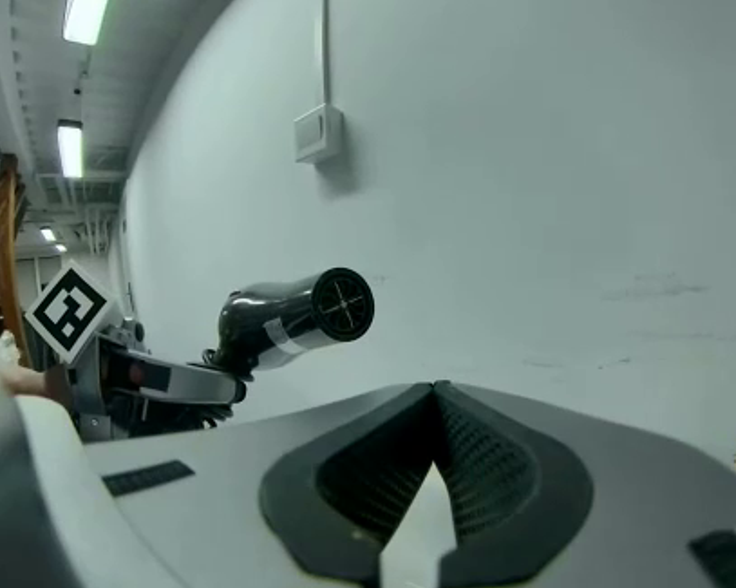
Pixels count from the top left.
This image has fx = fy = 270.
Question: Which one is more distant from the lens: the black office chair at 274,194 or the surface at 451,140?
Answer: Not in view

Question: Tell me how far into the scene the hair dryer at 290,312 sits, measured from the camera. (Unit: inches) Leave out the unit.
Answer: 7.1

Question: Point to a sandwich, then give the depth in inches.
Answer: No sandwich visible

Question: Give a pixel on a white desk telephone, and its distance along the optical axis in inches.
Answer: Not in view

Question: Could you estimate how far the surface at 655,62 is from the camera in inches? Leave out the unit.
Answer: 5.1

